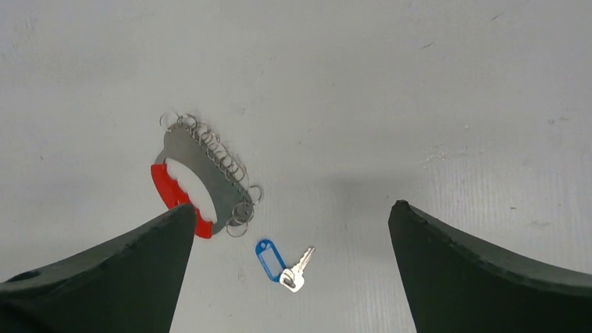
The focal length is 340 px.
Q: Which side of the blue tag at (x=269, y=257) is the red strip on, left or right?
A: Left
Q: If you widened the canvas to add room next to the red strip on the side away from the key at (x=292, y=279), which edge would you extend, left or right?
A: Left
